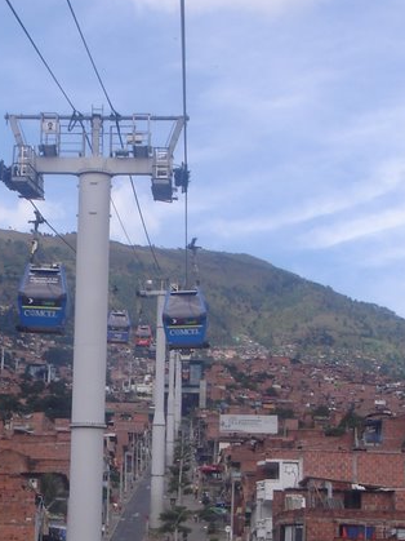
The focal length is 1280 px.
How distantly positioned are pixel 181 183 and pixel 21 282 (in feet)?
15.0

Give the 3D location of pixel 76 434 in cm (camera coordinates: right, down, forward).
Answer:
(-281, 367, 2853)

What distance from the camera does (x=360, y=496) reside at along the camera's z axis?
51893 millimetres

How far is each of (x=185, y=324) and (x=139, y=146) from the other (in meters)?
4.82

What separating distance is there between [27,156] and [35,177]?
1.78 ft

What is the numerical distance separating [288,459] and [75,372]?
40378 mm

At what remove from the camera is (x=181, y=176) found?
30968 mm

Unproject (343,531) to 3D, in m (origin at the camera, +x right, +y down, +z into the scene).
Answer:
(5.25, 9.69, 47.71)

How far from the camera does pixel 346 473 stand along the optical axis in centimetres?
6680

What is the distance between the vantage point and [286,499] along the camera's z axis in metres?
52.0

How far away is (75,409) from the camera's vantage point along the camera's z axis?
28110 mm

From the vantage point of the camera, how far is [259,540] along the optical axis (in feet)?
185

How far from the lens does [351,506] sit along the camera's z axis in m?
51.1

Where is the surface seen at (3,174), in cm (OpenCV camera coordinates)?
(-475, -228, 3056)

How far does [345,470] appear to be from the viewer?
66804 millimetres

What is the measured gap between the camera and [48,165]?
30.8m

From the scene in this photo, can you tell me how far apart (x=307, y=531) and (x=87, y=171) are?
70.9ft
